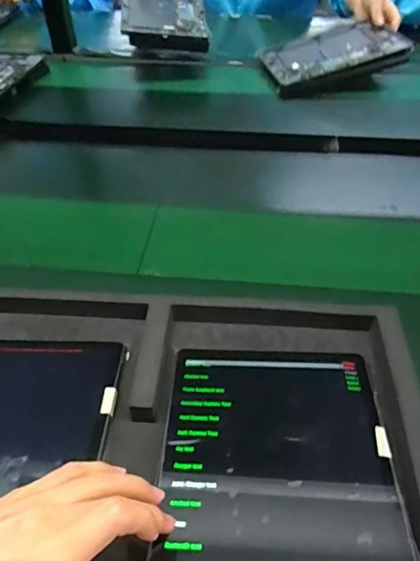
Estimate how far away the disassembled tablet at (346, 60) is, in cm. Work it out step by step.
Edges: (271, 78), (401, 34)
Real size ≈ 27.2 cm
Size in pixels = √((401 − 271)² + (78 − 34)²) = 137 px
Focal length ≈ 460 px
Distance from the camera = focal length × real size ÷ size in pixels = 460 × 27.2 ÷ 137 = 91.3 cm
